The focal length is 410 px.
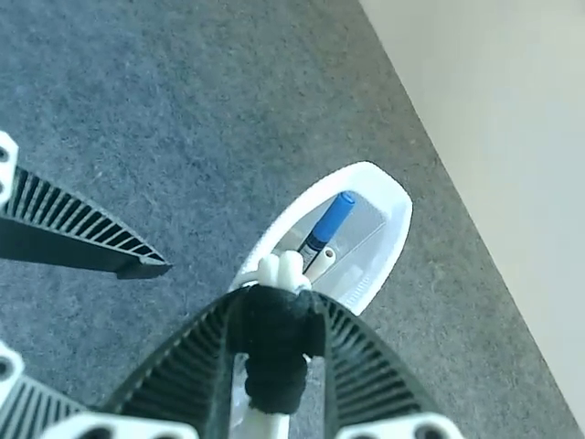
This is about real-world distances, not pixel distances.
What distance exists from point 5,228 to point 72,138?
9.16 inches

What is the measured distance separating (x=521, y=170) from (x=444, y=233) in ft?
0.348

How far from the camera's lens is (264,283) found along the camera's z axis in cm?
11.0

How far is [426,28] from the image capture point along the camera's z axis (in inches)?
19.86

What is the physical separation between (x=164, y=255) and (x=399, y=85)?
0.371m

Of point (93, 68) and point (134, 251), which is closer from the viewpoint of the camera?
point (134, 251)

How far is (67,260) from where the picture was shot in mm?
141

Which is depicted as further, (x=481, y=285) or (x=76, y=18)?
(x=481, y=285)

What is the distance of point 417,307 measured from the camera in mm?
422

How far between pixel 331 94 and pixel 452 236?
21.5 cm

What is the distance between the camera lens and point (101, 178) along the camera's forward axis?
1.063 feet

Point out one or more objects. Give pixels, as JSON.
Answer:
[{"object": "pouch", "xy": [370, 251]}, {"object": "blue pen", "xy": [329, 220]}]

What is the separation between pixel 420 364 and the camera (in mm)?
401

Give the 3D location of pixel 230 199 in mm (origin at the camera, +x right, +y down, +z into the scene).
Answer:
(-66, -18, 369)

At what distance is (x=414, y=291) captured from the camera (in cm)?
42.7

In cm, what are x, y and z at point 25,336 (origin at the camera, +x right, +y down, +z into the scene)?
(-18.2, 7.6, 26.9)

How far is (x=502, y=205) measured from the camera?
480 mm

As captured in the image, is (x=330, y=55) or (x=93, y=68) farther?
(x=330, y=55)
